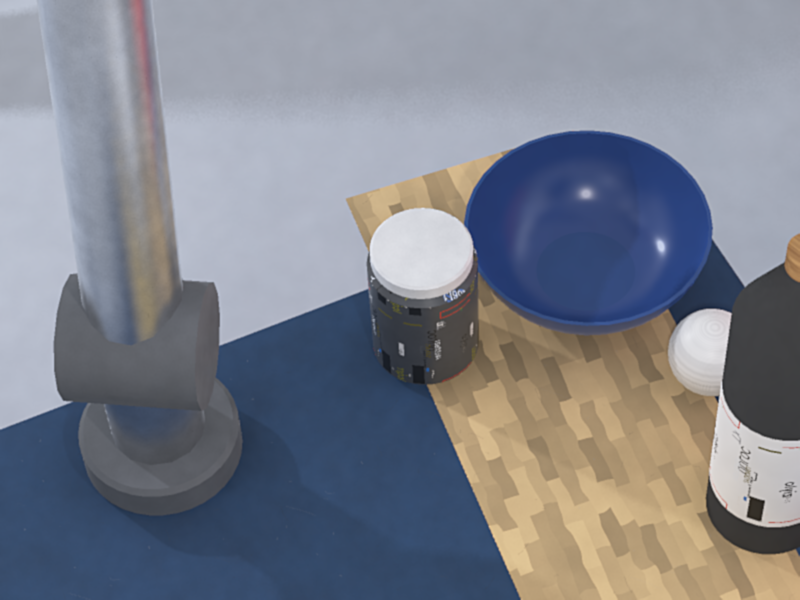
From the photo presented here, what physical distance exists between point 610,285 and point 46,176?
1151 millimetres

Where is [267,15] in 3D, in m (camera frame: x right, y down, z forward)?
(-0.173, -0.371, 2.899)

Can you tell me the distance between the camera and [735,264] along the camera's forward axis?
103.59 inches

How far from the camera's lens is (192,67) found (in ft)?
9.350

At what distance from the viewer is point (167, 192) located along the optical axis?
1.491 m

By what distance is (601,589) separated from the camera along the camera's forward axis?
1626mm

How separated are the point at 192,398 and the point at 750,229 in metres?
1.244

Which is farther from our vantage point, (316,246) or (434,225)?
(316,246)

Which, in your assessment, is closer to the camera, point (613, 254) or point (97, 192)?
point (97, 192)

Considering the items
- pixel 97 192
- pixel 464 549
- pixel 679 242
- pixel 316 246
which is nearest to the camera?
pixel 97 192

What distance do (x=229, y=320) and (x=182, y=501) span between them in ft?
3.137

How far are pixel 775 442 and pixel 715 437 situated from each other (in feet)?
0.255

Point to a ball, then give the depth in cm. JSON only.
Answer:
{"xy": [700, 350], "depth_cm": 167.5}

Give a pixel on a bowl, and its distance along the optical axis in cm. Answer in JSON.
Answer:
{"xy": [588, 231], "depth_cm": 181.6}

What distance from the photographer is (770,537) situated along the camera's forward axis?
5.307 ft

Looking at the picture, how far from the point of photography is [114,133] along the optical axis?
142.7cm

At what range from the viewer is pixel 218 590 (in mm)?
1639

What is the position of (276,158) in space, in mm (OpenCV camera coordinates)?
(-153, -175, 2755)

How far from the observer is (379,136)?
9.086 ft
